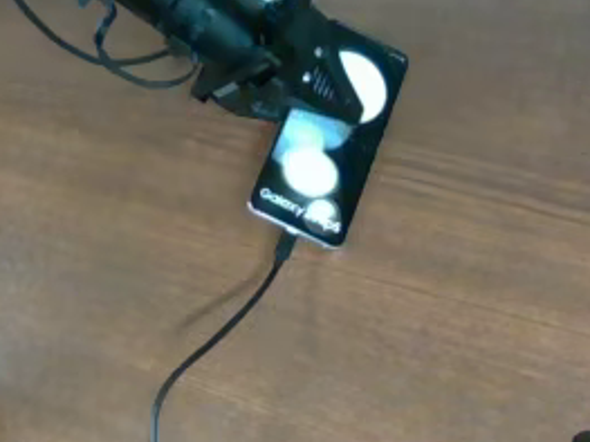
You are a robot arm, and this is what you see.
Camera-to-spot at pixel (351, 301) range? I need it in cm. 48.6 centimeters, roughly.
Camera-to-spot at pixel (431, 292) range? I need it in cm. 47.9 centimeters, roughly.
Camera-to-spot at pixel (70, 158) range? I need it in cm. 57.9 centimeters, roughly.
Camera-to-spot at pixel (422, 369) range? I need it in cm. 45.9 centimeters, roughly.
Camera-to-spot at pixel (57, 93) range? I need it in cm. 61.4 centimeters, roughly.
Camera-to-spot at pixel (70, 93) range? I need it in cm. 61.1 centimeters, roughly.
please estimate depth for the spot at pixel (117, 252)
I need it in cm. Looks like 53.2 centimeters.
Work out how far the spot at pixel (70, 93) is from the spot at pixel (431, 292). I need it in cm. Looks like 34.7 centimeters.
